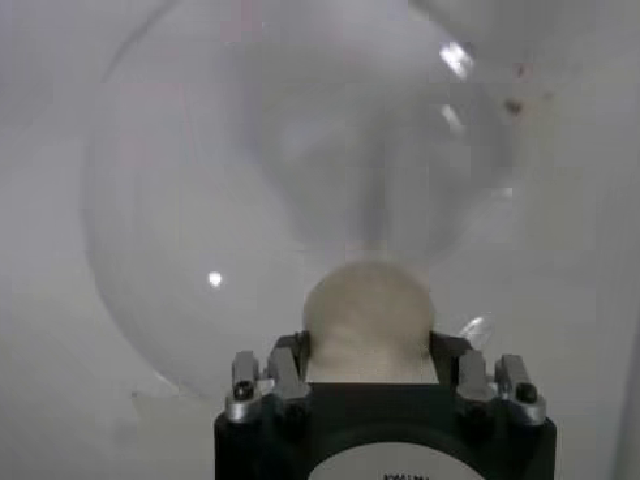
- Which would the camera see as farther away: point column 459, row 68 or point column 247, row 407?
= point column 459, row 68
- Say how far point column 247, row 407 is from point column 279, row 301. Use mm. Just the number.
= 184
- What's the depth to point column 206, row 245? Use mm. Just the number.
= 320
